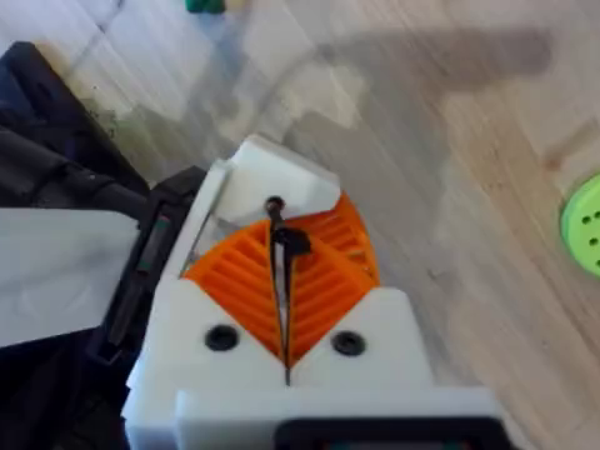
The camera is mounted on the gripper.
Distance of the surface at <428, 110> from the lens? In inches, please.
~14.3 in
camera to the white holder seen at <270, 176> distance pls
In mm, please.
~207 mm
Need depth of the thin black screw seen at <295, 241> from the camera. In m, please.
~0.179 m
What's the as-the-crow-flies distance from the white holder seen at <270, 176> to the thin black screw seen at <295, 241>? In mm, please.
~42 mm
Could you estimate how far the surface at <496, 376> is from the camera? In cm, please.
~43.6 cm
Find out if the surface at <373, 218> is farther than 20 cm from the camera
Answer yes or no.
Yes
